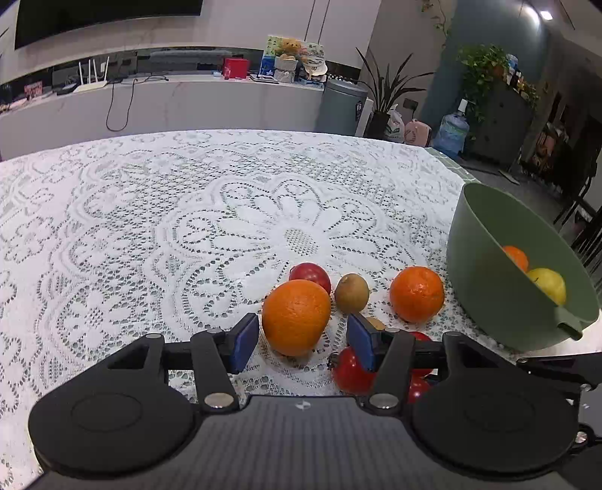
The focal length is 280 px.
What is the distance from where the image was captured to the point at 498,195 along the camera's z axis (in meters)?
0.271

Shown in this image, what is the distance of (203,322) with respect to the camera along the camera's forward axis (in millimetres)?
170

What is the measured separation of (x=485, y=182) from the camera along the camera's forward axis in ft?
6.690

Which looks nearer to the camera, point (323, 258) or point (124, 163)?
point (323, 258)

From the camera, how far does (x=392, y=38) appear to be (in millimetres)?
1590

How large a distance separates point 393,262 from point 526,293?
132 mm

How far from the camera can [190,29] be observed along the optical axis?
3.799 feet

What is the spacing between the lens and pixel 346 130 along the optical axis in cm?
153.3

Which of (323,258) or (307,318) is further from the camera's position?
(323,258)

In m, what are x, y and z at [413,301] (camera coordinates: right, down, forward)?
(0.080, 0.036, 0.188)

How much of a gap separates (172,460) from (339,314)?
0.167 metres

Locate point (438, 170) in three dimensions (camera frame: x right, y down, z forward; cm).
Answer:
(27.8, -16.3, 50.7)

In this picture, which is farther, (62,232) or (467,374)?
(62,232)

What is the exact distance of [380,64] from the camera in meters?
1.723

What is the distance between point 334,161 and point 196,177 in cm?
20.6

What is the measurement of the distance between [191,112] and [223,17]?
0.649 m

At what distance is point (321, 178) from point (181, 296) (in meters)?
0.240

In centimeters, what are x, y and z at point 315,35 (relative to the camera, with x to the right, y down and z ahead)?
(9.3, -143.1, 145.8)

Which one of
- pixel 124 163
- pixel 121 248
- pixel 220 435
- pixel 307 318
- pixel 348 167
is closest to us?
pixel 220 435

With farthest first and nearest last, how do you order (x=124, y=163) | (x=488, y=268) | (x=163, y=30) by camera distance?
(x=163, y=30), (x=124, y=163), (x=488, y=268)

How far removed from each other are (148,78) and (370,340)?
1.705 metres

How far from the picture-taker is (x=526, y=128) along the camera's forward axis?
2.365 m

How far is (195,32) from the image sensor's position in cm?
118.8
